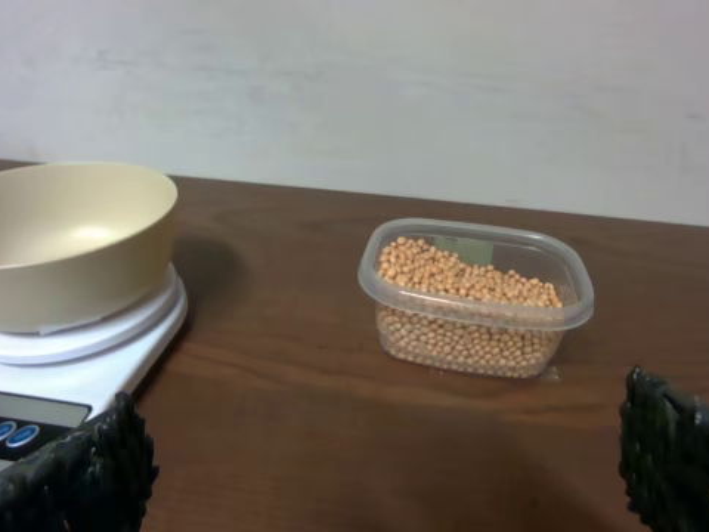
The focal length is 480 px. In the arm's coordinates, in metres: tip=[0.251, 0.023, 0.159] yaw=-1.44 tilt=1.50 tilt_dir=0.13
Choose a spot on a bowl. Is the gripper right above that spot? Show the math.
Bowl: at (39, 241)
Where the gripper would land: below the picture
Gap right in the picture: about -0.263 m
Gap up in the picture: about 0.273 m
Picture right, in the arm's axes = (cos(yaw), sin(yaw)) = (cos(-1.44), sin(-1.44)) = (0.130, -0.991)
Picture up, in the arm's axes = (-sin(yaw), cos(yaw)) = (0.991, 0.130)
Move = gap right * picture right + gap up * picture up = -0.263 * (0.130, -0.991) + 0.273 * (0.991, 0.130) = (0.236, 0.296) m
Goal = tip + move = (0.251, 0.023) + (0.236, 0.296) = (0.487, 0.319) m
Length of the move = sqrt(0.236^2 + 0.296^2) = 0.379 m
Lined up (within 0.02 m)? 0.379 >= 0.02, so no
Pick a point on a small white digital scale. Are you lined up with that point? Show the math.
Small white digital scale: at (2, 389)
Where the gripper would land: below the picture
Gap right in the picture: about -0.217 m
Gap up in the picture: about 0.147 m
Picture right, in the arm's axes = (cos(yaw), sin(yaw)) = (cos(-1.44), sin(-1.44)) = (0.130, -0.991)
Picture up, in the arm's axes = (-sin(yaw), cos(yaw)) = (0.991, 0.130)
Move = gap right * picture right + gap up * picture up = -0.217 * (0.130, -0.991) + 0.147 * (0.991, 0.130) = (0.117, 0.234) m
Goal = tip + move = (0.251, 0.023) + (0.117, 0.234) = (0.368, 0.257) m
Length of the move = sqrt(0.117^2 + 0.234^2) = 0.262 m
Lined up (within 0.02 m)? 0.262 >= 0.02, so no
